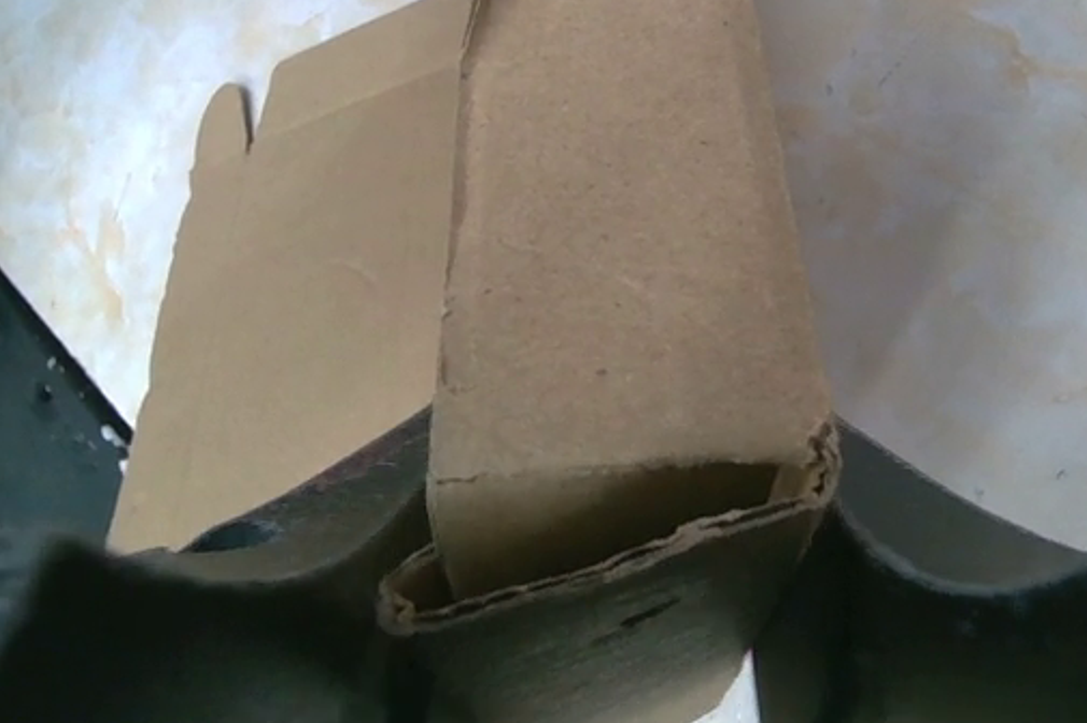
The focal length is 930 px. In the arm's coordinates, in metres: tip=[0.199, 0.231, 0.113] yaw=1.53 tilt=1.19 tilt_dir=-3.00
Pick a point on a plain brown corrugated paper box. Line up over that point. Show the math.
Plain brown corrugated paper box: at (631, 405)
Going straight down, the gripper lands at: (795, 409)
Error right in the image ≈ 0.027 m, ignoring height (the point only appears left of the landing spot because of the viewpoint)
Error up in the image ≈ -0.014 m
Image right, in the arm's axes = (cos(yaw), sin(yaw)) = (cos(1.53), sin(1.53)) = (0.041, 0.999)
Image up, in the arm's axes = (-sin(yaw), cos(yaw)) = (-0.999, 0.041)
Move = error right * image right + error up * image up = 0.027 * (0.041, 0.999) + (-0.014) * (-0.999, 0.041) = (0.015, 0.026) m
Goal = tip + move = (0.199, 0.231) + (0.015, 0.026) = (0.214, 0.257) m
Length of the move = sqrt(0.015^2 + 0.026^2) = 0.030 m
Lined up to begin with (within 0.02 m)? 0.030 >= 0.02, so no
